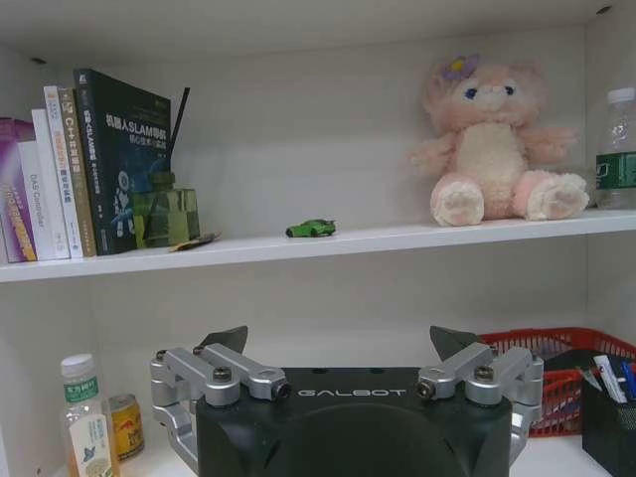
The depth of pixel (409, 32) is 65.6 cm.
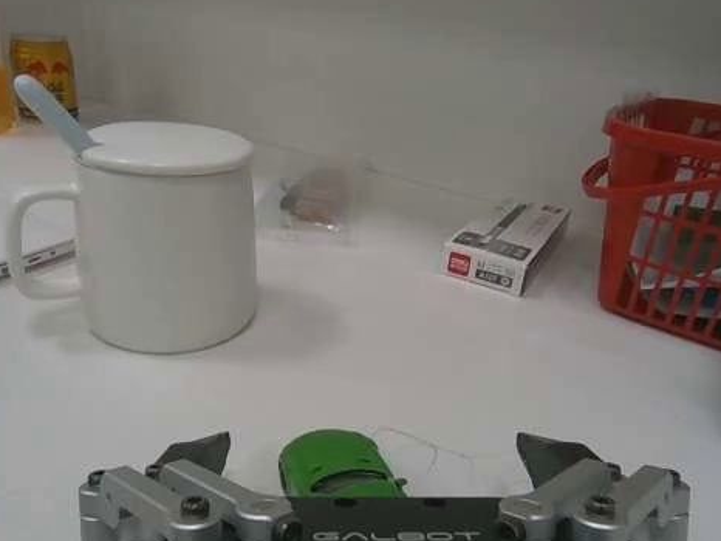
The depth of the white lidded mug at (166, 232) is 27.1 cm.
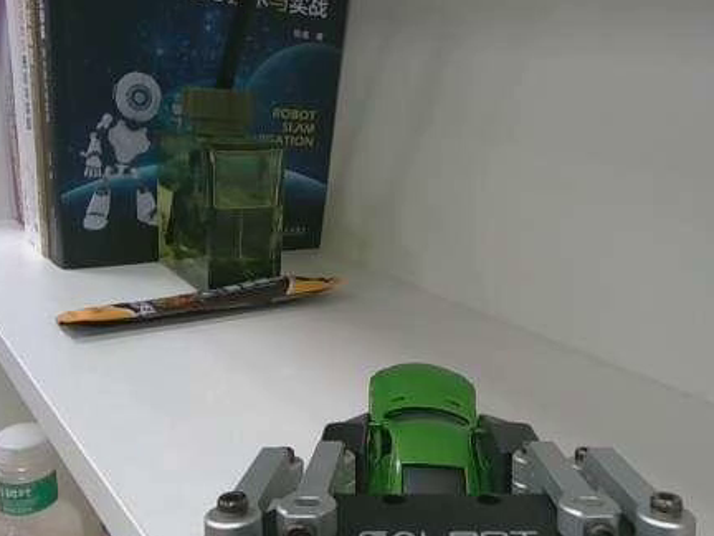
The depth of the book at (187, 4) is 40.9 cm.
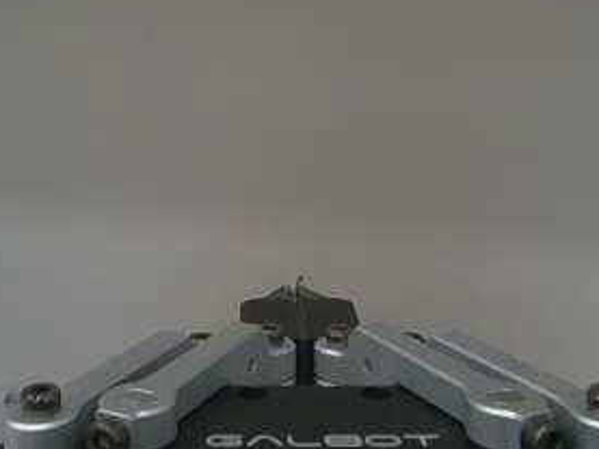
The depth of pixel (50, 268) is 51.0 cm.
